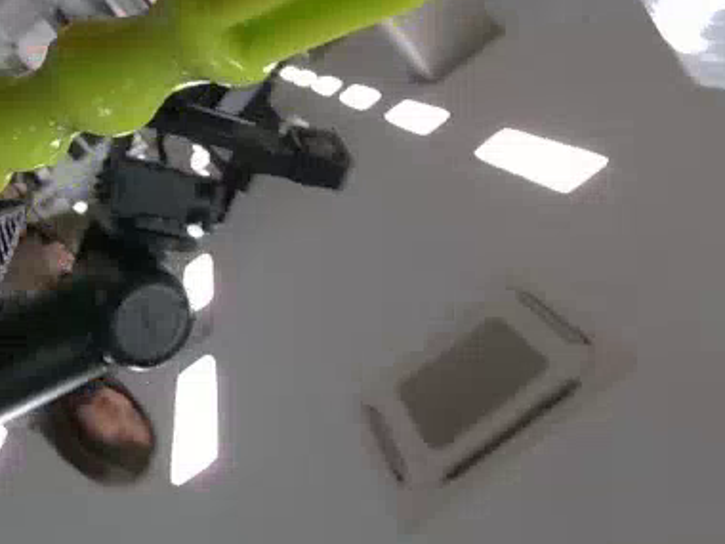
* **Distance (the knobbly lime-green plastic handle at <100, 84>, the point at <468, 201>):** 13.3 feet.
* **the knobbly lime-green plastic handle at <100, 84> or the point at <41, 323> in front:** The knobbly lime-green plastic handle at <100, 84>.
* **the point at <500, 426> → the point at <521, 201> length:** 4.6 feet.
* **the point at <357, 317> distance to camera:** 12.6 feet.
